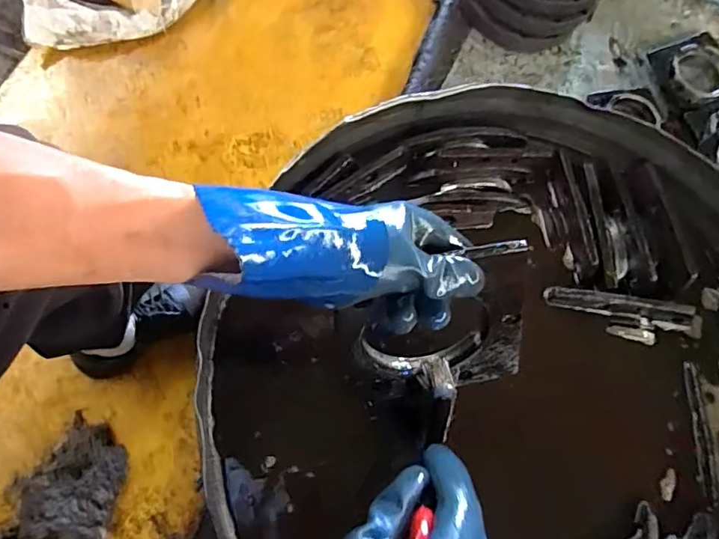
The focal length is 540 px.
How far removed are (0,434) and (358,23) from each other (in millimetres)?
998

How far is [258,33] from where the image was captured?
3.665 ft

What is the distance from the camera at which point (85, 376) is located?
83.2cm

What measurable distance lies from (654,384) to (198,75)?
3.135 ft

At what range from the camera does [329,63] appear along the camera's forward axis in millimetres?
1107

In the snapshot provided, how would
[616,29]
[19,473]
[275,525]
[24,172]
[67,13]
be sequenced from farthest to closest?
[616,29] → [67,13] → [19,473] → [275,525] → [24,172]

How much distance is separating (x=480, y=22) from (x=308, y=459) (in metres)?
0.948

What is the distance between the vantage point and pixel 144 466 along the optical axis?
0.808 m

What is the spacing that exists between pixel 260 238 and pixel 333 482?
26.5 cm

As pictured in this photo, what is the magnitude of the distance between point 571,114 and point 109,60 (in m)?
0.889

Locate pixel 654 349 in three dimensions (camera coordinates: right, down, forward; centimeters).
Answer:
(29.3, 7.9, 55.0)

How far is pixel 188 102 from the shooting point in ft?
3.358

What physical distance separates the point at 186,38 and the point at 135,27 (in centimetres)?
10.0

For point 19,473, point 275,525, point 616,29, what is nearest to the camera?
point 275,525

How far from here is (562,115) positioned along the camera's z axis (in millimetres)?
587

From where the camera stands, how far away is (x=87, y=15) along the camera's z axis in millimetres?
1026

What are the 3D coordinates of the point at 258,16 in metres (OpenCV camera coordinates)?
(-0.213, -0.530, 1.132)

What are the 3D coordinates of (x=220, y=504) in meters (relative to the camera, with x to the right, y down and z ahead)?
(-0.121, 0.205, 0.469)

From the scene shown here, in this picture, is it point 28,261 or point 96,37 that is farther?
point 96,37

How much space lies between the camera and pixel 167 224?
1.095ft

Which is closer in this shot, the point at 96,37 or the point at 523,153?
the point at 523,153

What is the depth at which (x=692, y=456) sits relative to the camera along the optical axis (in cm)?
51.1

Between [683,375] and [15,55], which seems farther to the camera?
[15,55]
